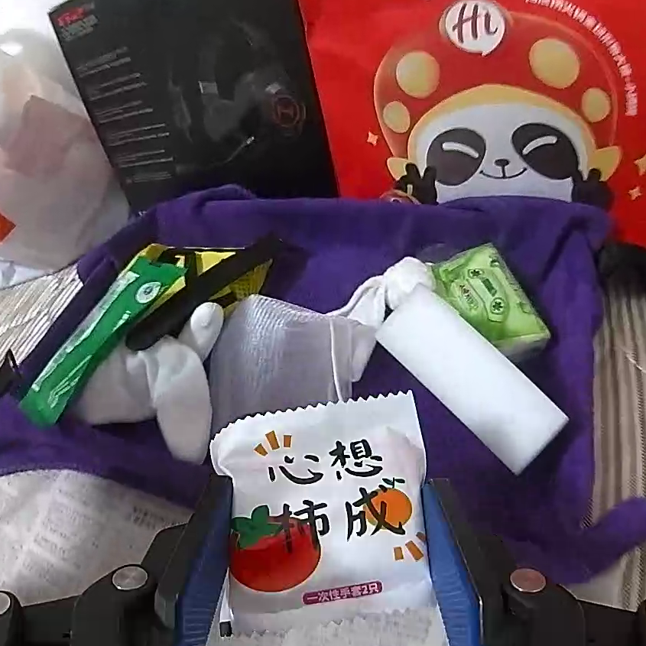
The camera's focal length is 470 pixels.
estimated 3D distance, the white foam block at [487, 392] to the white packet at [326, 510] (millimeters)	93
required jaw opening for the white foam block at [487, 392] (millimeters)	31
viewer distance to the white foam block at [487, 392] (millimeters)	176
